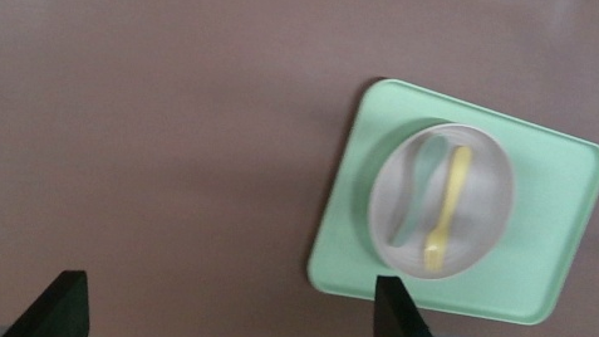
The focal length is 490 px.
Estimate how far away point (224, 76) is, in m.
0.515
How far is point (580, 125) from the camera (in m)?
0.639
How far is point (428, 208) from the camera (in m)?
0.587
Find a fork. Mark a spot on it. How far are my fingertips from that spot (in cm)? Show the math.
Where the fingertips would meet: pixel (232, 302), depth ~ 16.4 cm
Fork: pixel (461, 156), depth ~ 58.7 cm
Forward = object depth - fingertip depth = 58.7 - 16.4 = 42.3 cm
Right of the fingertips ~ 25.1 cm
Down from the fingertips ~ -1.6 cm
Straight-line distance = sqrt(forward**2 + right**2 + down**2) = sqrt(42.3**2 + 25.1**2 + (-1.6)**2) = 49.2 cm
